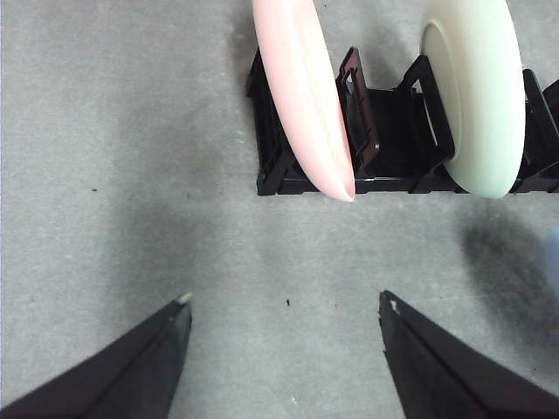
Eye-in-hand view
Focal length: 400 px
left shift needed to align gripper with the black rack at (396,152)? no
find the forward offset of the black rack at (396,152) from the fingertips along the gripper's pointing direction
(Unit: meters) around 0.293m
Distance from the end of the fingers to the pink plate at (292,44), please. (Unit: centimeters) around 15.9cm
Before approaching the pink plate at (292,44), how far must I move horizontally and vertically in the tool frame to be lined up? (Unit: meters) 0.002m to the right and 0.080m up
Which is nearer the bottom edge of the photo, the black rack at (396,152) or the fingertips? the fingertips
